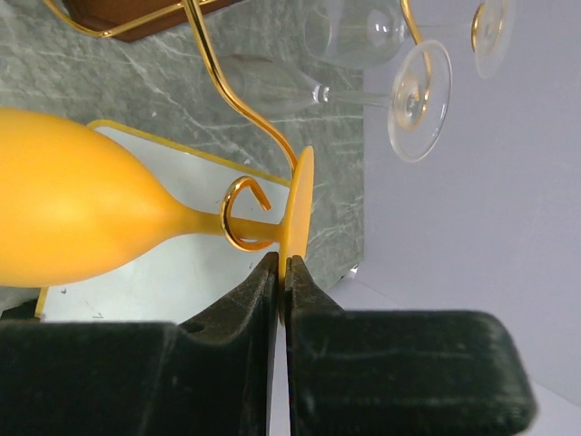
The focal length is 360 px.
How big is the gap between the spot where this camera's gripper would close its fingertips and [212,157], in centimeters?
21.7

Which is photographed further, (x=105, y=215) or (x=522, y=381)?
(x=105, y=215)

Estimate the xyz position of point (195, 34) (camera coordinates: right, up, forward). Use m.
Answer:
(-0.033, 0.058, 0.113)

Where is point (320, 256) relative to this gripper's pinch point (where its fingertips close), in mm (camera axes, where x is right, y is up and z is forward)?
(46, -61, 531)

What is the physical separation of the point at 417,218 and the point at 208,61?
0.577 meters

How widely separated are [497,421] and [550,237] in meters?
0.553

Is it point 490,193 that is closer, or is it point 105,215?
point 105,215

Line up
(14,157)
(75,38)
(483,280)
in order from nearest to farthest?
(14,157), (75,38), (483,280)

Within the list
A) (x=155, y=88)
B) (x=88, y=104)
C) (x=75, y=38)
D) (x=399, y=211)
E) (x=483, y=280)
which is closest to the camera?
(x=75, y=38)

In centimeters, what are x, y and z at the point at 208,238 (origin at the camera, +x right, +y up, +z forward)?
(-8.9, -2.3, 35.5)

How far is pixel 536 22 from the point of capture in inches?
15.51

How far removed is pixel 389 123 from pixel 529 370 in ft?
1.925

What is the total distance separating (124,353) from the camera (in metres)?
0.032

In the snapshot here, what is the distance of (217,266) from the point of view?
0.362 meters

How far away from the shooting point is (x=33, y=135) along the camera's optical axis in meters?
0.140

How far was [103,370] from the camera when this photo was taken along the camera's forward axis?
0.031m

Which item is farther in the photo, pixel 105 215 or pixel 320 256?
pixel 320 256

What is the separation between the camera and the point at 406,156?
8.52 inches

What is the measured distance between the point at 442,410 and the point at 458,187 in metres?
0.575

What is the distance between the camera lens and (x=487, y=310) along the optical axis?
598 mm

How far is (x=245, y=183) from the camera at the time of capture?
155 millimetres

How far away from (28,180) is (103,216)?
28 mm

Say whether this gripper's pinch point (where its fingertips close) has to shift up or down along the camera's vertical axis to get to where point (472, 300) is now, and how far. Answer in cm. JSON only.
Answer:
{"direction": "down", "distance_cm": 13.0}

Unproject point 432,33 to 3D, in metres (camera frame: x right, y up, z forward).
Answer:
(0.115, 0.155, 0.301)

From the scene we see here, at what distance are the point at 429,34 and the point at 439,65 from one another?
0.368 ft

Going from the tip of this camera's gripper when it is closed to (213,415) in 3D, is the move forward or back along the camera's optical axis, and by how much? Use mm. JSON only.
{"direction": "back", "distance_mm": 115}

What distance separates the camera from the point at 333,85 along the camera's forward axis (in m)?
0.550
